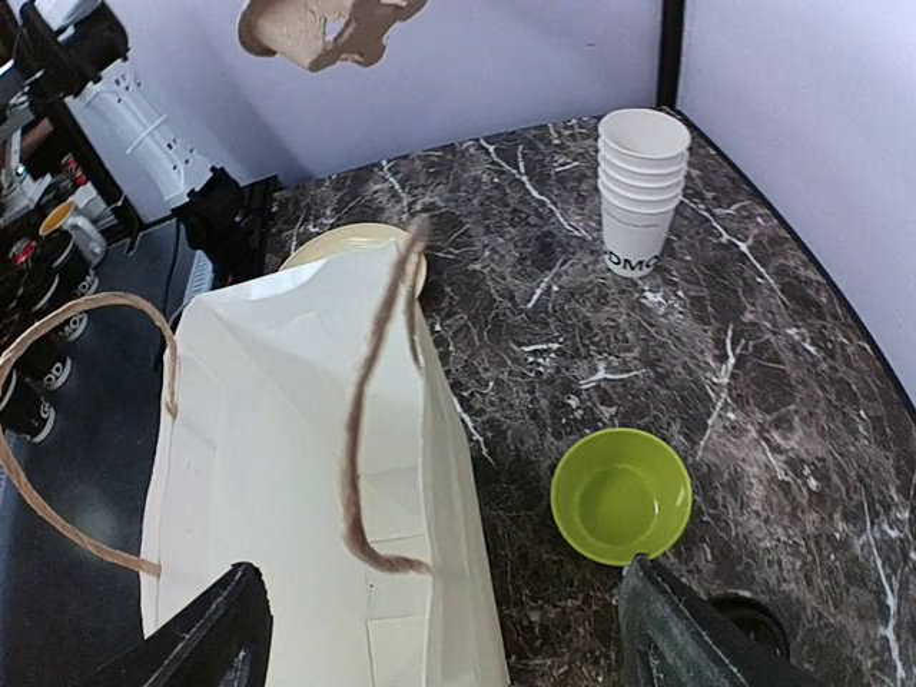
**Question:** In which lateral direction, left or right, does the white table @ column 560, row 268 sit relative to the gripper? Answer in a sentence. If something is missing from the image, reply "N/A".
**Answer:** N/A

**Question:** left or right of the jaws: the green bowl @ column 621, row 495
Tell me briefly. If something is missing from the image, reply "N/A".
**Answer:** Looks like right.

